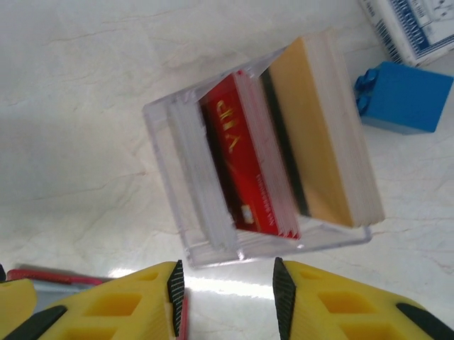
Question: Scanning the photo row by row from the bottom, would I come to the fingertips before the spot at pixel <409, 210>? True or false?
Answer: True.

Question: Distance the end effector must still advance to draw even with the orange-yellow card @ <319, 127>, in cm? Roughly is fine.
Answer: 5 centimeters ahead.

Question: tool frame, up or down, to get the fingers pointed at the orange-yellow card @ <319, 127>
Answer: Move the gripper up.

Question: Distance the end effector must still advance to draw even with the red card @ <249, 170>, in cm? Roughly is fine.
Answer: 6 centimeters ahead.

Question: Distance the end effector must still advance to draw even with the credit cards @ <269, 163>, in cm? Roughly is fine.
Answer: 6 centimeters ahead.

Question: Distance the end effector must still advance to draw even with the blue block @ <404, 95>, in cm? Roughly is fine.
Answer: 9 centimeters ahead.

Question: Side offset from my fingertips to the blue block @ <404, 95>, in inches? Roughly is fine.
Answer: 4 inches to the right, approximately.

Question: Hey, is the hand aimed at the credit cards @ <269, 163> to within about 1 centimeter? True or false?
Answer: false

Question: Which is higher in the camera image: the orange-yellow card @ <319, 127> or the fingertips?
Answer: In the camera image, the orange-yellow card @ <319, 127> appears higher than the fingertips.

